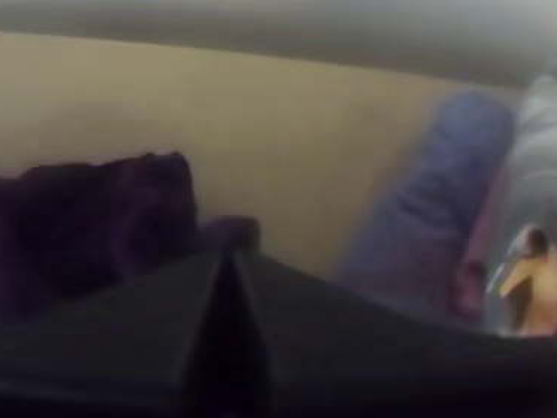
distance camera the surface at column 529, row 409 The depth is 4.3 cm.
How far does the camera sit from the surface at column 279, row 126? That's 30.0 cm.
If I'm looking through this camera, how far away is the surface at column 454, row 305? Its depth is about 21.0 cm.
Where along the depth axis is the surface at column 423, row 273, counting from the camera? Its depth is about 22.1 cm.
